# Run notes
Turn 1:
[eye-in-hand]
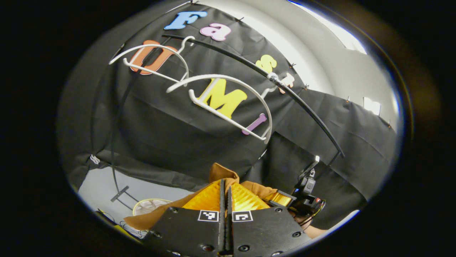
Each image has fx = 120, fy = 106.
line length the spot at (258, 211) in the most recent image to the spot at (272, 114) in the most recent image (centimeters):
95.1
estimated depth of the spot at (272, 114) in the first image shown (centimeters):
91.0
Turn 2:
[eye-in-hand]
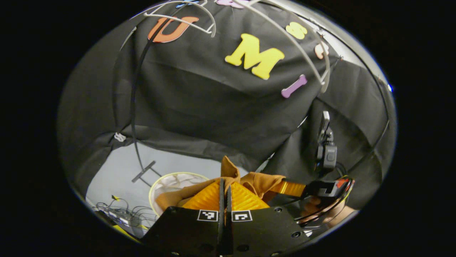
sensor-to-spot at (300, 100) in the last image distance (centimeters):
66.2
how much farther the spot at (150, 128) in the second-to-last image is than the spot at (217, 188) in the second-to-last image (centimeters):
64.3
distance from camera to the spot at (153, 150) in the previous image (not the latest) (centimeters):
83.6
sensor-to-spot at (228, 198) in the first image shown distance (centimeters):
8.8
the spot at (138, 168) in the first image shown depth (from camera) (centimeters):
86.5
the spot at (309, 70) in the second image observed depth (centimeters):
54.8
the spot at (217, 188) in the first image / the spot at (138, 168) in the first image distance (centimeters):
125.6
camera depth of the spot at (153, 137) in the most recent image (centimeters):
105.1
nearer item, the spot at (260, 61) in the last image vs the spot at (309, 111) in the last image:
spot at (260, 61) in the last image
